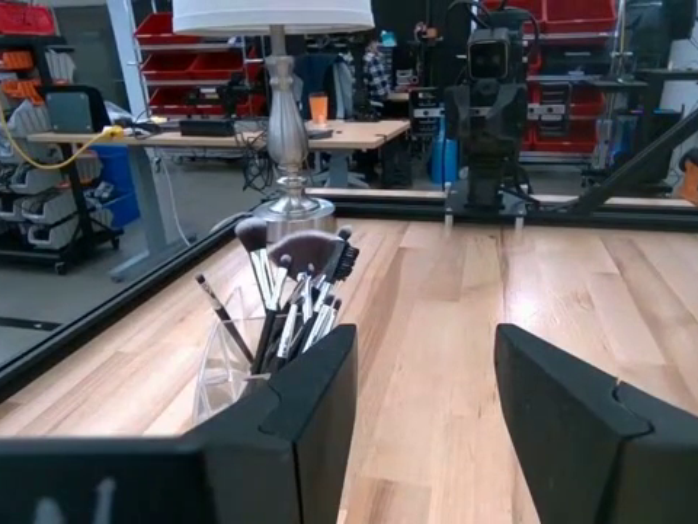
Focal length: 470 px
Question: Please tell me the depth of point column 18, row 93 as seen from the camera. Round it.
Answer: Roughly 271 centimeters.

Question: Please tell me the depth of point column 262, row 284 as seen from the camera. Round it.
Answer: Roughly 32 centimeters.

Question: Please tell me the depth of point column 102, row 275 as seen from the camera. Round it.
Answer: Roughly 309 centimeters.

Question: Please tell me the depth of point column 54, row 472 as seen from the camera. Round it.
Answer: Roughly 4 centimeters.

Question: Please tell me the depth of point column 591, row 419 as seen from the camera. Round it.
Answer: Roughly 6 centimeters.

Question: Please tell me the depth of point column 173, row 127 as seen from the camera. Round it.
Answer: Roughly 261 centimeters.

